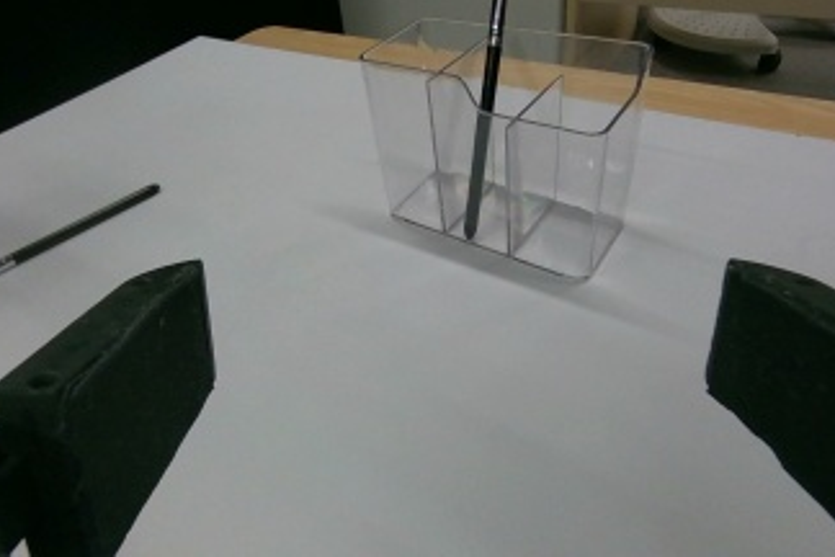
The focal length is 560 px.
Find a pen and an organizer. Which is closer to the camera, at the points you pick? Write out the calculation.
Pen: pixel (145, 192), depth ≈ 39.7 cm
Organizer: pixel (537, 176), depth ≈ 25.7 cm
Depths: 25.7 < 39.7
Answer: organizer
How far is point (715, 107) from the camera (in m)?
0.43
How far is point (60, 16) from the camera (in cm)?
113.0
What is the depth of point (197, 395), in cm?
8.3
